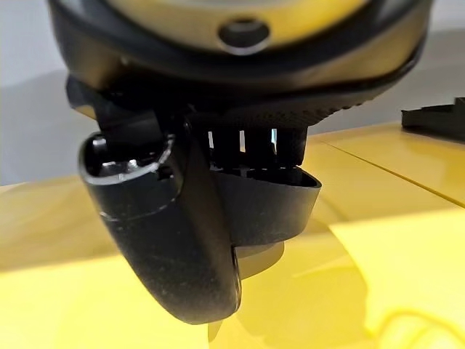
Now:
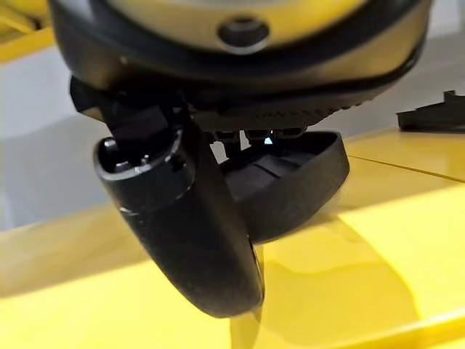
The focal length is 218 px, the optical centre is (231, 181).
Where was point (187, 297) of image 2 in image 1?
on the gripper
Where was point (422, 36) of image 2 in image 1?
on the gripper
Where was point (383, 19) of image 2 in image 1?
on the gripper
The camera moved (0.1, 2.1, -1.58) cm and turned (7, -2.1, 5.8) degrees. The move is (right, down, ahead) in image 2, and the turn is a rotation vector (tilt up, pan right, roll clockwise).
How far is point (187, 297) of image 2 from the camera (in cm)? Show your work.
Match in image 1: it moves with the camera, so can't triangulate
Depth by eye: about 7.0 cm
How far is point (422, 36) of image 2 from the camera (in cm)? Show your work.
Match in image 1: it moves with the camera, so can't triangulate
Depth by eye: about 5.0 cm
